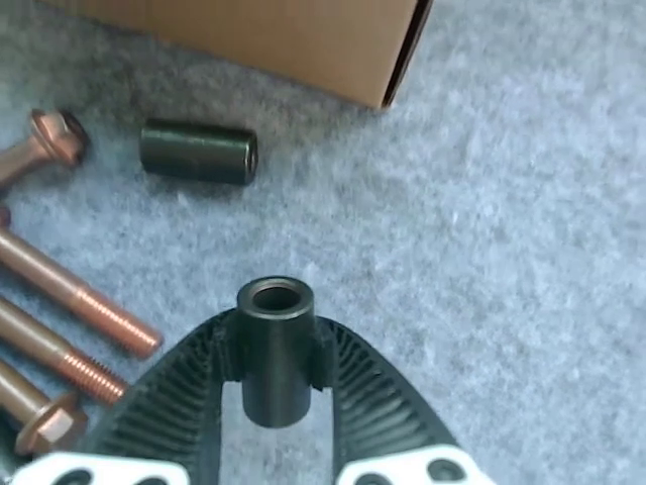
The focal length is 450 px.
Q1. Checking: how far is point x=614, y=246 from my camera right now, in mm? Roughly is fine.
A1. approx. 155 millimeters

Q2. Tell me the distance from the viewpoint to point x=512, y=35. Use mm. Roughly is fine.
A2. approx. 167 millimeters

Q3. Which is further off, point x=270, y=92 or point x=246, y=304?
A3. point x=270, y=92

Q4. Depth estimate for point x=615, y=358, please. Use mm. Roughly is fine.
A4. approx. 149 millimeters

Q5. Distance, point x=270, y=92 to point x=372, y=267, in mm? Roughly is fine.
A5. approx. 71 millimeters

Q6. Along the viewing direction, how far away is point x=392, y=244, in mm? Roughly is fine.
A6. approx. 152 millimeters

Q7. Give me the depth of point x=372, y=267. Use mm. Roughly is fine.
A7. approx. 151 millimeters

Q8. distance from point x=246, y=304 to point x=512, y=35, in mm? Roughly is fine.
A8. approx. 138 millimeters

